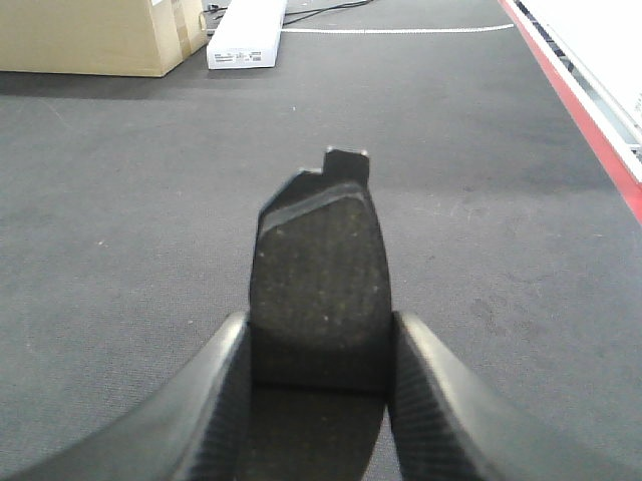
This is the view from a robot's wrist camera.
Between the surface at x=337, y=373 and the surface at x=526, y=306, what's the distance? 40.3 centimeters
Between the surface at x=545, y=162 and the surface at x=540, y=414, what's the distance? 40.8 centimeters
Between the surface at x=390, y=380 and the surface at x=256, y=73, what's the distance? 98.8 centimeters
